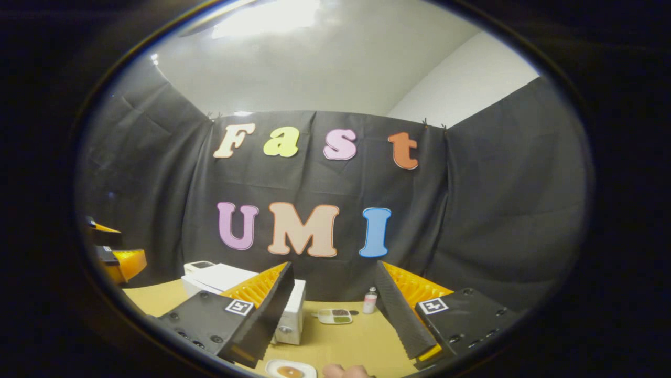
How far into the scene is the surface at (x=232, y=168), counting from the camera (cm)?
85.7

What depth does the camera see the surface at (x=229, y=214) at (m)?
0.798

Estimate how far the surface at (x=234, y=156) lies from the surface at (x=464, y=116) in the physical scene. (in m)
1.619

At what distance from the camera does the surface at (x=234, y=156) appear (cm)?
87.4

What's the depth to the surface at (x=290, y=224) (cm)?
81.2

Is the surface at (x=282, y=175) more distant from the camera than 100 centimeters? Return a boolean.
False

